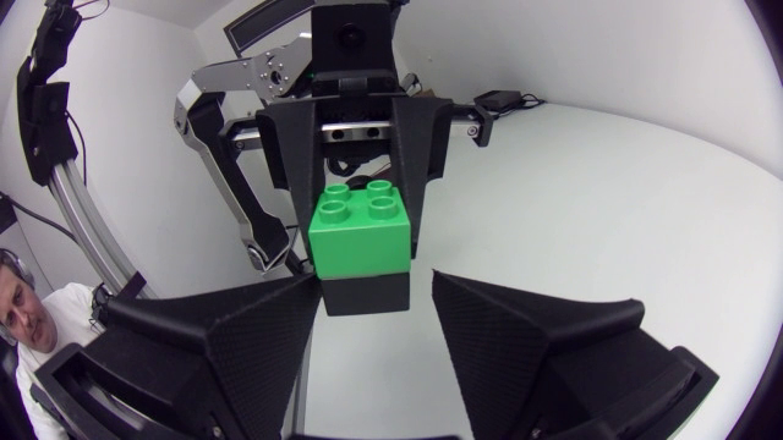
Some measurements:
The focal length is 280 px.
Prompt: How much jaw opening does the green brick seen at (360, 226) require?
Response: 31 mm, roughly.

